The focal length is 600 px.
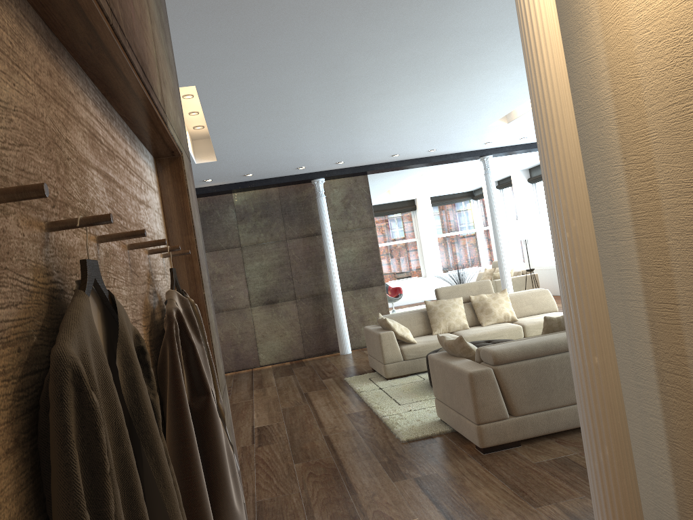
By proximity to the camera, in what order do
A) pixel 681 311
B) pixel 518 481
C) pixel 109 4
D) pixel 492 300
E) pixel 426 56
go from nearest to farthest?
pixel 109 4
pixel 681 311
pixel 518 481
pixel 426 56
pixel 492 300

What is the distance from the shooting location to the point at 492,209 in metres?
10.3

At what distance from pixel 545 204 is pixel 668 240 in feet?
40.2

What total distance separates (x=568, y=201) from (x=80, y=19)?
1913 millimetres

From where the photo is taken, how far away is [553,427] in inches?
167

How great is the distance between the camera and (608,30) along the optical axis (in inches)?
97.3

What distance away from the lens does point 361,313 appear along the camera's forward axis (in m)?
10.2

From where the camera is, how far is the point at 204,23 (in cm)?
354

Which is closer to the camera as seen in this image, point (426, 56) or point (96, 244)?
point (96, 244)

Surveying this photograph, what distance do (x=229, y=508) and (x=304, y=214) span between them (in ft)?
28.1

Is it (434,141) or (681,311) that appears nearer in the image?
(681,311)

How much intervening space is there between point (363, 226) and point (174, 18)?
274 inches

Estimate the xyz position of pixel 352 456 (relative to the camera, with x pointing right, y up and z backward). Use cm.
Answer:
(5, -150, -461)

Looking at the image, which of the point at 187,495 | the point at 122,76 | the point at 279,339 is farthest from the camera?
the point at 279,339

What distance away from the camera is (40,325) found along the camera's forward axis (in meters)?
0.82

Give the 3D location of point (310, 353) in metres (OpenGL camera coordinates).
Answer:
(-0.59, -1.55, -10.01)

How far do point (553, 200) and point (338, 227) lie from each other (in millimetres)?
7762

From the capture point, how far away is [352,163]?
9433 millimetres

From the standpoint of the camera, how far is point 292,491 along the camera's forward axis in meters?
4.06

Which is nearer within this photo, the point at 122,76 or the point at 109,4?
the point at 109,4

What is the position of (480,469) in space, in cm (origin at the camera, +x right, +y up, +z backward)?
(88, -137, -392)

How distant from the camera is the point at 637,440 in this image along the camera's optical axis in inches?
107

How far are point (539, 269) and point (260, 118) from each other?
9.87 meters
